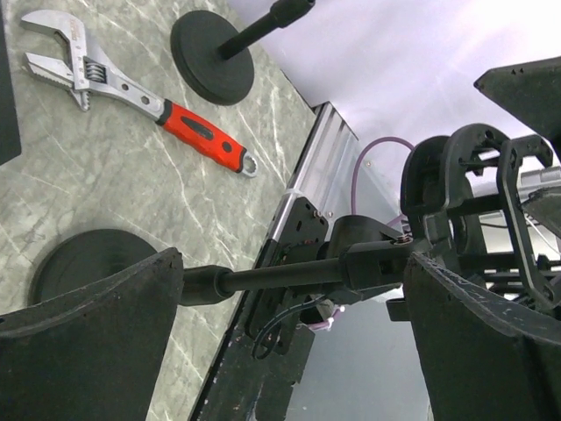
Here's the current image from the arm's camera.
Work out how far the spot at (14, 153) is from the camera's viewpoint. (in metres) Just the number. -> 0.27
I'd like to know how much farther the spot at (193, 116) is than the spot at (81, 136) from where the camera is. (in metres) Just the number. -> 0.07
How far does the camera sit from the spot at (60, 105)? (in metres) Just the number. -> 0.33
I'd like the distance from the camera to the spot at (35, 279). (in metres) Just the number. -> 0.29
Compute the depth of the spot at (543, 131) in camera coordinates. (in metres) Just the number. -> 0.23
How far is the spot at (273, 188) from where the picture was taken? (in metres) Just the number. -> 0.50
